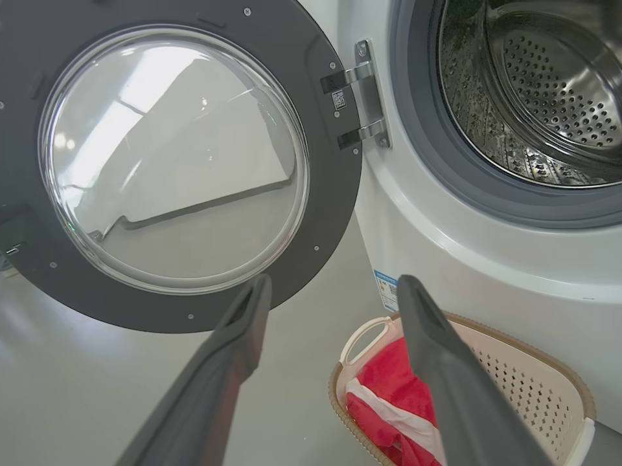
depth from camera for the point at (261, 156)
15.1 inches, roughly.
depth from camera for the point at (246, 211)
15.8 inches, roughly.
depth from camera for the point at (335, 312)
28.8 inches, roughly.
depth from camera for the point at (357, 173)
17.4 inches, roughly.
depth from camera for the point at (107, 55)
12.2 inches, roughly.
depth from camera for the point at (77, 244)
13.9 inches, roughly.
